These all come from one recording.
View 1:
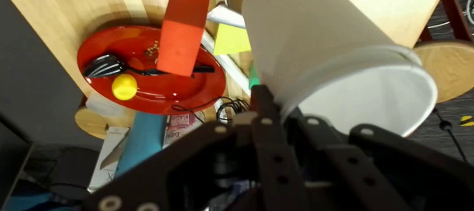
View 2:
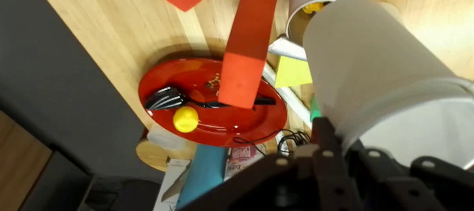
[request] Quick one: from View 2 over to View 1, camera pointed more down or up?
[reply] down
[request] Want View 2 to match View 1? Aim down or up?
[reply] down
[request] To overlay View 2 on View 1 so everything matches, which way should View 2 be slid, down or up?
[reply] up
